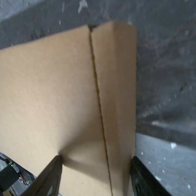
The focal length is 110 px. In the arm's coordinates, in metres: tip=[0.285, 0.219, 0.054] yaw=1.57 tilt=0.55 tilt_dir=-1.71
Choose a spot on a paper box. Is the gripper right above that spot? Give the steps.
Paper box: at (39, 88)
Going straight down, the gripper lands at: (95, 161)
Gap right in the picture ≈ -0.036 m
Gap up in the picture ≈ 0.059 m
Picture right, in the arm's axes = (cos(yaw), sin(yaw)) = (cos(1.57), sin(1.57)) = (0.001, 1.000)
Picture up, in the arm's axes = (-sin(yaw), cos(yaw)) = (-1.000, 0.001)
Move = gap right × picture right + gap up × picture up = -0.036 × (0.001, 1.000) + 0.059 × (-1.000, 0.001) = (-0.059, -0.036) m
Target = tip + move = (0.285, 0.219) + (-0.059, -0.036) = (0.226, 0.183) m
Length of the move = √((-0.059)² + (-0.036)²) = 0.069 m
Lined up (within 0.02 m)? 0.069 ≥ 0.02, so no
